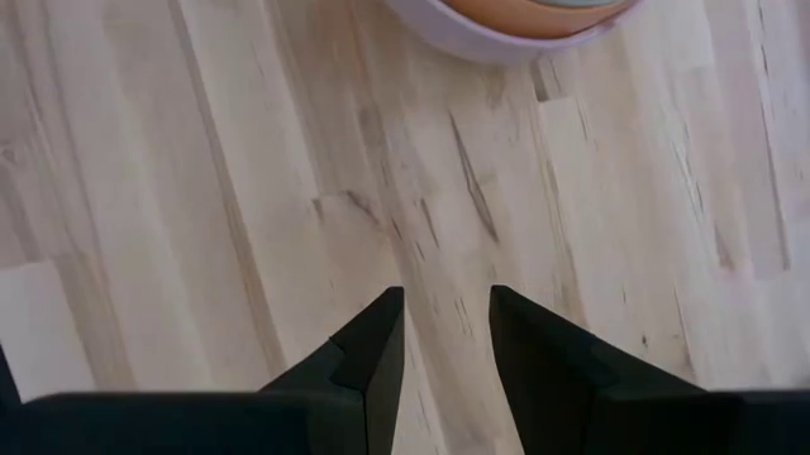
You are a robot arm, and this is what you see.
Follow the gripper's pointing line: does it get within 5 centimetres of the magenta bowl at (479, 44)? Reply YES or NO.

NO

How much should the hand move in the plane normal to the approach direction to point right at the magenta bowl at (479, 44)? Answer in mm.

right by 26 millimetres, up by 71 millimetres

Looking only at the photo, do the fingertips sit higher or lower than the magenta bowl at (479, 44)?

lower

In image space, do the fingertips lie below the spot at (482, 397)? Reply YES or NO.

NO

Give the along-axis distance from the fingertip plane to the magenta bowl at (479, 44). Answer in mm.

136 millimetres

